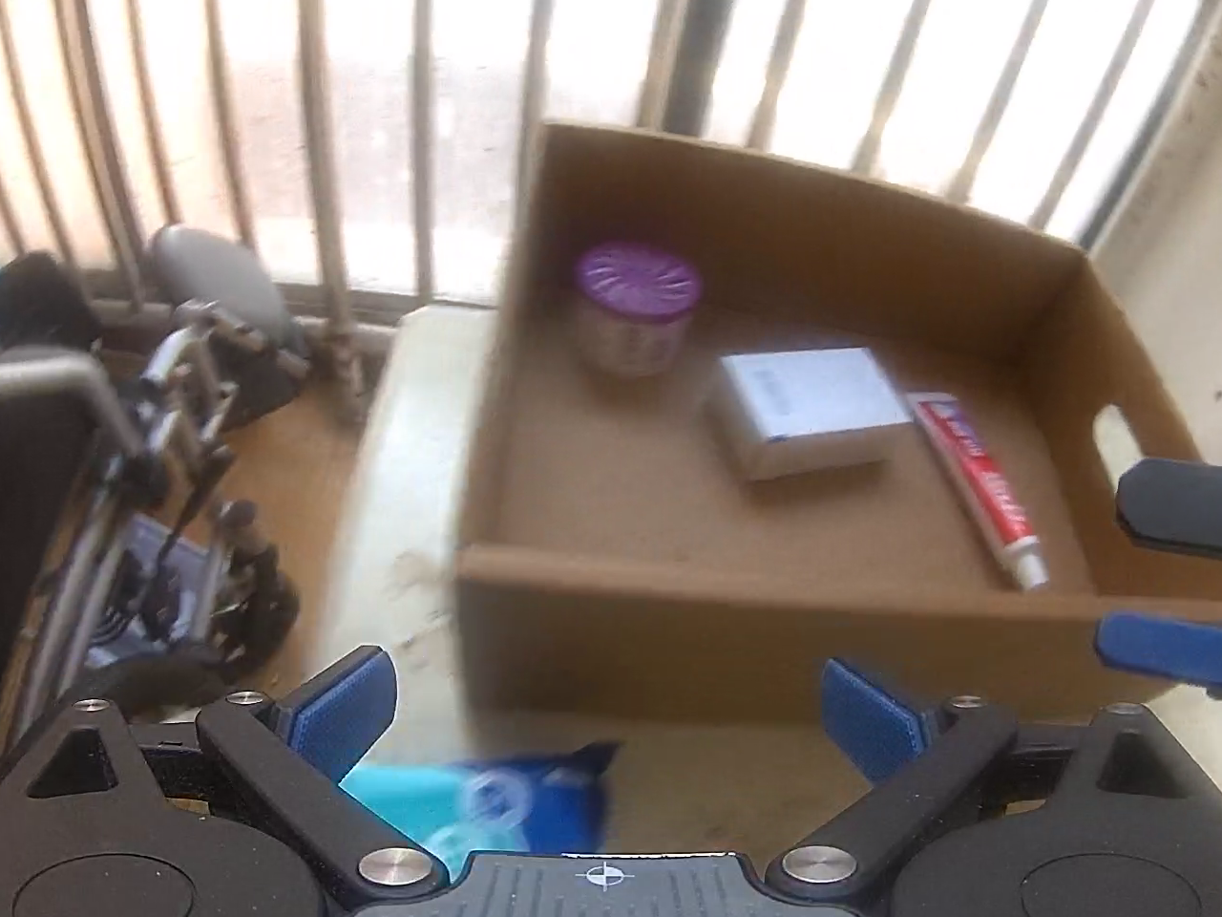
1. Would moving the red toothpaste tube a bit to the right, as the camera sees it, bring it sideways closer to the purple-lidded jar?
no
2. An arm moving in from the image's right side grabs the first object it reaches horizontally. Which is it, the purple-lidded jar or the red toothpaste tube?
the red toothpaste tube
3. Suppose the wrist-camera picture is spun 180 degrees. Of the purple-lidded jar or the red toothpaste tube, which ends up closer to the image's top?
the red toothpaste tube
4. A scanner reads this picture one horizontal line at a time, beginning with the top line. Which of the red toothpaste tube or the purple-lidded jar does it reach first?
the purple-lidded jar
